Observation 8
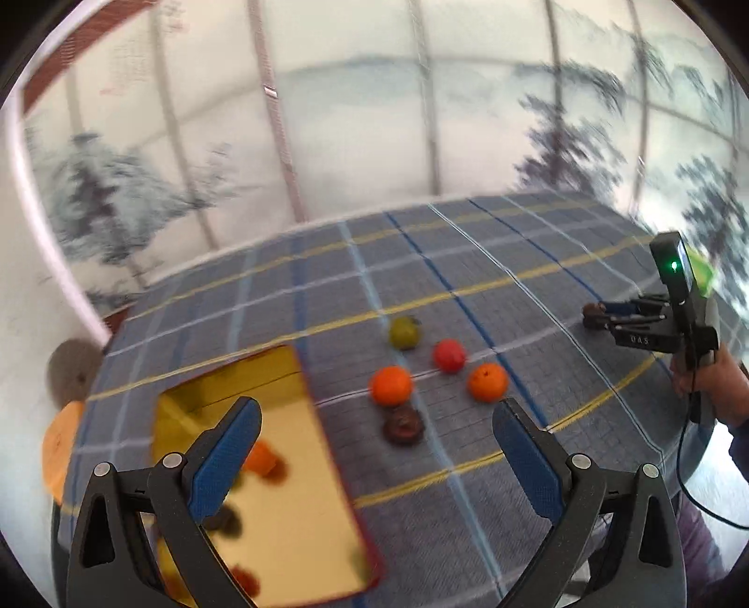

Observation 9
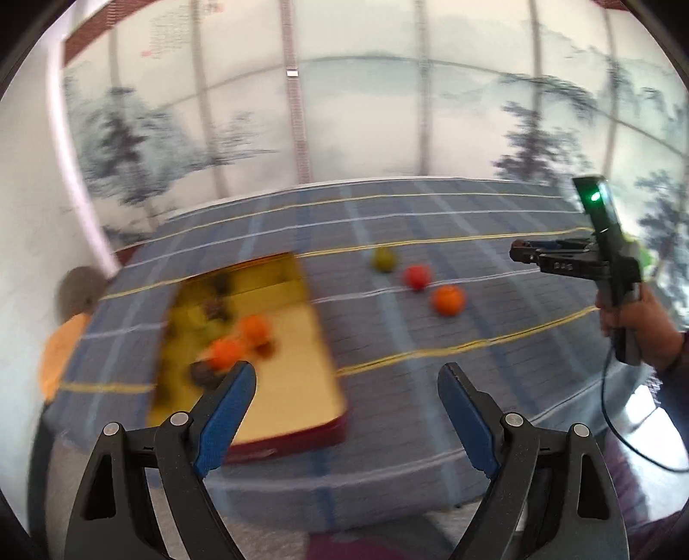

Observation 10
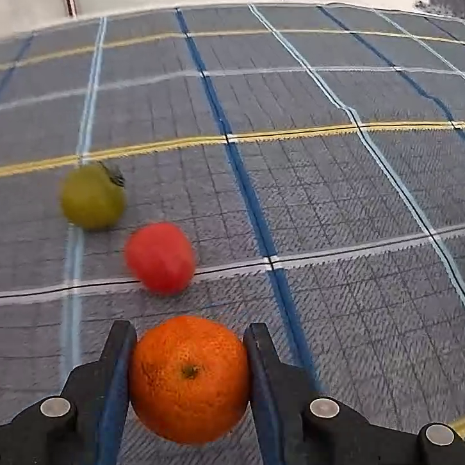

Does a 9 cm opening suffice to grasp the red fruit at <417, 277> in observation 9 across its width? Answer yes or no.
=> Yes
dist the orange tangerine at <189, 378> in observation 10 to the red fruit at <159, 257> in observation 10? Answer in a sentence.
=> The distance separating the orange tangerine at <189, 378> in observation 10 and the red fruit at <159, 257> in observation 10 is roughly 8.6 cm.
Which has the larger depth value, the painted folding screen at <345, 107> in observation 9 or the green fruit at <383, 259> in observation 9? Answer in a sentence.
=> For the painted folding screen at <345, 107> in observation 9 versus the green fruit at <383, 259> in observation 9, the deeper object is the painted folding screen.
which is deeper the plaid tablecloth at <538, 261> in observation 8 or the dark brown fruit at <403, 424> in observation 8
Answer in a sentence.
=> Of the plaid tablecloth at <538, 261> in observation 8 and the dark brown fruit at <403, 424> in observation 8, the more remote from the camera is the plaid tablecloth.
